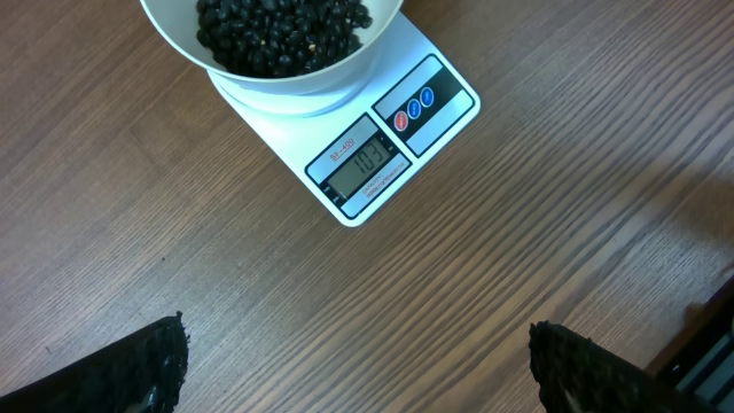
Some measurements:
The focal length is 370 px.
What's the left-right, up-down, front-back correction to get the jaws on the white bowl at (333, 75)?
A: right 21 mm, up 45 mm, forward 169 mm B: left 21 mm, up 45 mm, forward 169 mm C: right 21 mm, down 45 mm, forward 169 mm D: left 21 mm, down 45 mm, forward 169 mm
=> B
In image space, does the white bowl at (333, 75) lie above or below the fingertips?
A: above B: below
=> A
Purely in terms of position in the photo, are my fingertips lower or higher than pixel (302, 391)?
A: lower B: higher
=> B
